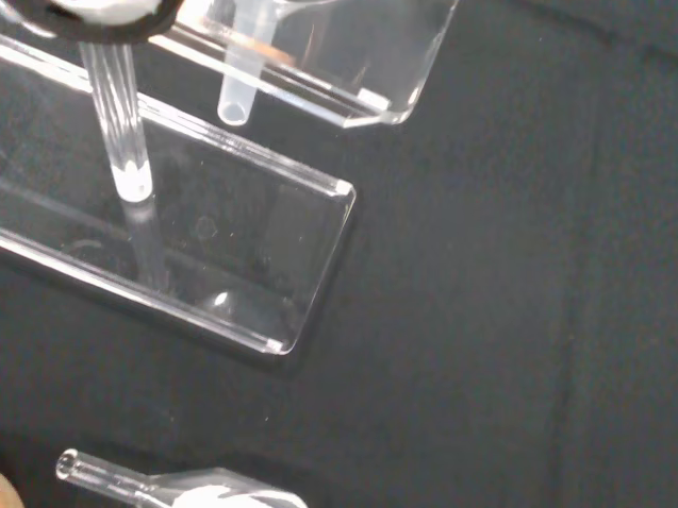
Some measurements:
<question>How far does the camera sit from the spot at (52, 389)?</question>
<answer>28 cm</answer>
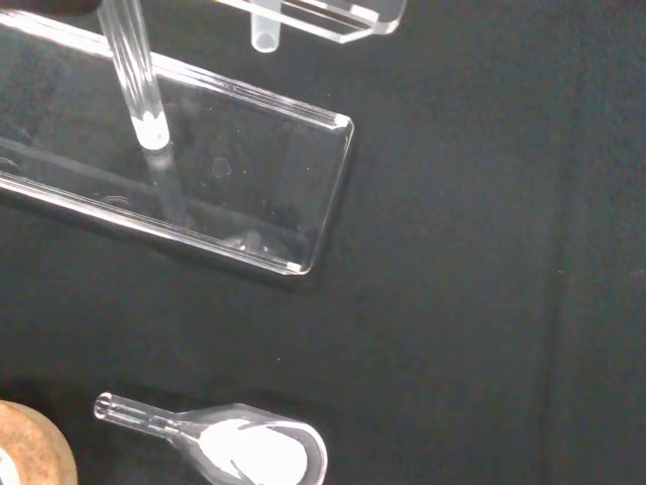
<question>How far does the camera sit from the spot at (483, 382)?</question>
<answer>31 cm</answer>
